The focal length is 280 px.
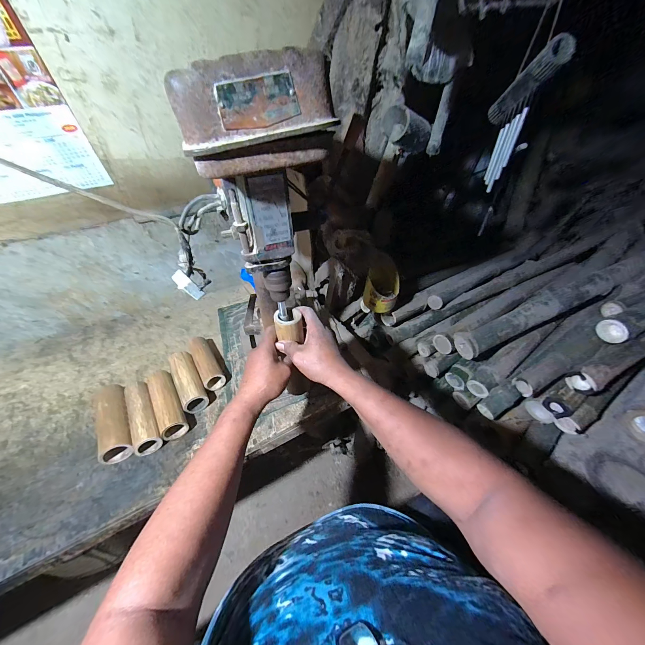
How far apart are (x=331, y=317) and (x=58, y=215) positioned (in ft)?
2.782

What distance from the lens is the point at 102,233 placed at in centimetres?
83.3

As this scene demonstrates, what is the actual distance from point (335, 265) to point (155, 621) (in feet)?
2.416

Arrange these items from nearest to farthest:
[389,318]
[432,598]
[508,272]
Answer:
[432,598] → [389,318] → [508,272]

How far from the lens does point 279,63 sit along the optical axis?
0.231 meters

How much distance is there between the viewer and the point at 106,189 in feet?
2.512

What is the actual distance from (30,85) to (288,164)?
0.711m

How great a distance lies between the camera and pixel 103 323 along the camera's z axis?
3.095 ft

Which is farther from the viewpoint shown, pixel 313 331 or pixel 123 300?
pixel 123 300

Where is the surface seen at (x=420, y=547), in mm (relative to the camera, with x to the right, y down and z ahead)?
(115, 264, 328)

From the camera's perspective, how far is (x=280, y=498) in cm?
99.5

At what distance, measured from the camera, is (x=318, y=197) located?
84.8 cm

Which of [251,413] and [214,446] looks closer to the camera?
[214,446]

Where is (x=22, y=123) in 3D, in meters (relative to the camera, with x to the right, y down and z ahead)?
(-0.649, -0.431, 0.605)

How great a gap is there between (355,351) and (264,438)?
326 mm

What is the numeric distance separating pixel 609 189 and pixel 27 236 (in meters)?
2.419

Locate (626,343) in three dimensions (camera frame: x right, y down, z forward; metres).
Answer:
(0.581, 0.040, 0.535)

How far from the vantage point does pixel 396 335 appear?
2.875 feet

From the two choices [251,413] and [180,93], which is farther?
[251,413]

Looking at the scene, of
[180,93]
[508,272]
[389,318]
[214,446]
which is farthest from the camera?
[508,272]

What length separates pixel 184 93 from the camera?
224 millimetres

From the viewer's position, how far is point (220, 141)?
0.248m

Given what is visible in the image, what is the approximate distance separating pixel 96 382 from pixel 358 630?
80.9cm
